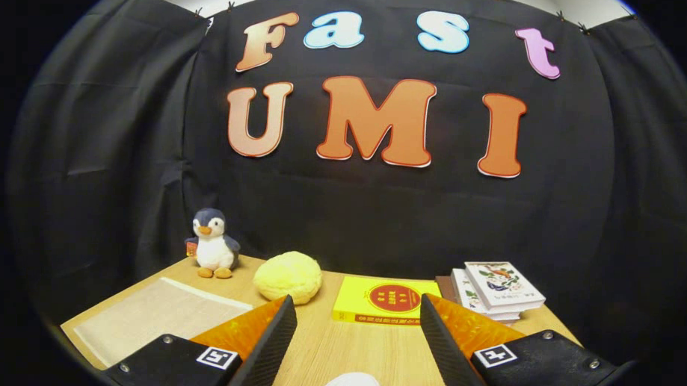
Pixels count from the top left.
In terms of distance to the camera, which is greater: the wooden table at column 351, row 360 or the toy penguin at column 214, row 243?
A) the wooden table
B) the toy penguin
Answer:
B)
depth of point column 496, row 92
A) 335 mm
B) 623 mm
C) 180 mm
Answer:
B)
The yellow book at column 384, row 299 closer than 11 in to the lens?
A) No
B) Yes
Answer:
A)
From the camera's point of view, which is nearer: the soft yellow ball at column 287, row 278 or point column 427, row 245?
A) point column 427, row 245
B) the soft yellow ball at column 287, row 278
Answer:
B)
